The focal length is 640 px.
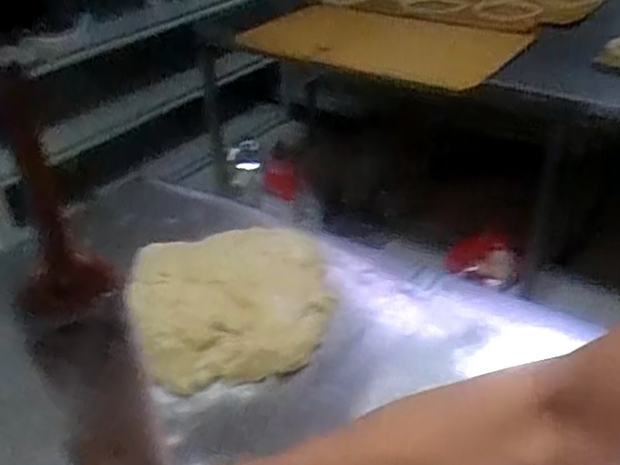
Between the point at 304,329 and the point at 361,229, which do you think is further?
the point at 361,229

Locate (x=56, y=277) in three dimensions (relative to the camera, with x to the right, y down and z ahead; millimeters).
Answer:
(-179, 31, 452)

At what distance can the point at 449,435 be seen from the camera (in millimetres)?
361

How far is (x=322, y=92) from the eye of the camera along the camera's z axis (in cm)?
253.8

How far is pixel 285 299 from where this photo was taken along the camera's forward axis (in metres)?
0.73

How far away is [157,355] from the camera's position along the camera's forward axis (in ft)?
2.24

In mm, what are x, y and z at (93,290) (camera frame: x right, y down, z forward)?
(-156, 41, 460)

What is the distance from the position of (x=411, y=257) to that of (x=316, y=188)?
51.4 centimetres

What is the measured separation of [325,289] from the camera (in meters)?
0.78

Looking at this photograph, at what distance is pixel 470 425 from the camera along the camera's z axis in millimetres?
359

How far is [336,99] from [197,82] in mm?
562

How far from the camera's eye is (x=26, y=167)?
264.5cm

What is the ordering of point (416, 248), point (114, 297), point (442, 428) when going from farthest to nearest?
point (416, 248), point (114, 297), point (442, 428)

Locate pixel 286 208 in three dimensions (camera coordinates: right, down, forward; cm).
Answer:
(-7.9, -8.0, 214.8)

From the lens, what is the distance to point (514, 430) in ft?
1.14

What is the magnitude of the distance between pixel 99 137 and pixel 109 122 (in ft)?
0.28

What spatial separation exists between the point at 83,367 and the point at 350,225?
5.890 ft

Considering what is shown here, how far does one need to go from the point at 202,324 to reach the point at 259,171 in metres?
1.45

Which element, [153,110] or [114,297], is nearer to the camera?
[114,297]

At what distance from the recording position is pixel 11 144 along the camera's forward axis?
8.704 ft

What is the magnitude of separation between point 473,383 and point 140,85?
2422 mm

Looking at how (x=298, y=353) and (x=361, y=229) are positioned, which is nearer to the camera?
(x=298, y=353)

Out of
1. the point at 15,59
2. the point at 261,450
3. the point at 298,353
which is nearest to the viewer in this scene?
the point at 261,450
